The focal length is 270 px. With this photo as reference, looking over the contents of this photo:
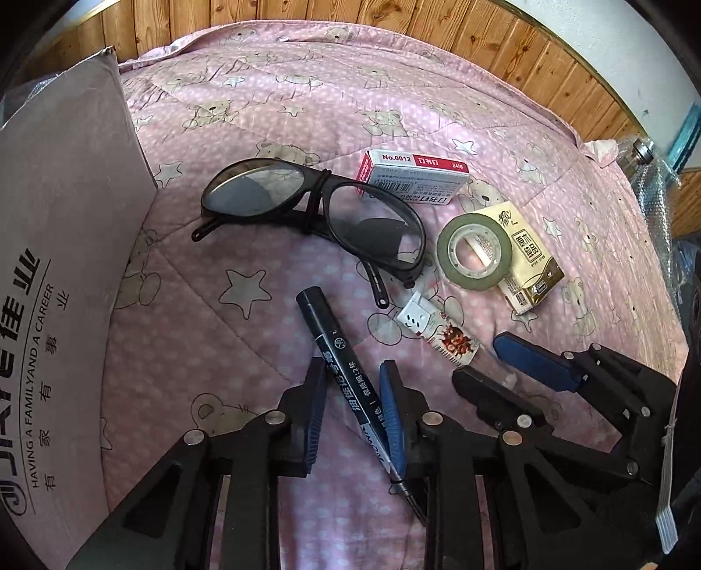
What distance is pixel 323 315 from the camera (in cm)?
12.6

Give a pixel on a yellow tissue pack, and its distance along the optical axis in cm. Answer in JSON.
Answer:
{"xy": [532, 259], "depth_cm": 15.0}

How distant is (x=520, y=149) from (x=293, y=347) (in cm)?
38.1

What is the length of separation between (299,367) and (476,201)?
0.187 metres

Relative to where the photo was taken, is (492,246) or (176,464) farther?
(492,246)

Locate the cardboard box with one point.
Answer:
(65, 245)

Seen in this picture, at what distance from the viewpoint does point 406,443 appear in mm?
69

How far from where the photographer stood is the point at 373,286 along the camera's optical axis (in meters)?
0.133

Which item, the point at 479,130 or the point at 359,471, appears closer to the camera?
the point at 359,471

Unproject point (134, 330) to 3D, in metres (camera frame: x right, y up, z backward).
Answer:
(-0.118, -0.018, -0.111)

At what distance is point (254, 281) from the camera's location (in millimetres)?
136

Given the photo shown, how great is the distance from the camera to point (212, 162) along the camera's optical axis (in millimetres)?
167

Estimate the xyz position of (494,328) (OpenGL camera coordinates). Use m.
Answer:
(0.090, -0.019, -0.151)

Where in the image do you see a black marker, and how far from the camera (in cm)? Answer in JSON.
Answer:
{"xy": [326, 333], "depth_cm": 12.2}

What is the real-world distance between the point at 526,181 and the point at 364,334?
26.7cm

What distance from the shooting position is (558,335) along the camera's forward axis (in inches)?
6.31

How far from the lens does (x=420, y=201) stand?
0.177 metres

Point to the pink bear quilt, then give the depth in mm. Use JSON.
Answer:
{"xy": [306, 101], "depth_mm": 219}

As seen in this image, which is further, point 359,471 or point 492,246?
point 492,246

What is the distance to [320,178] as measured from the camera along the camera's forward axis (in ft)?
0.466

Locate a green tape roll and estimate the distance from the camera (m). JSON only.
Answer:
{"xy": [443, 245], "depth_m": 0.156}
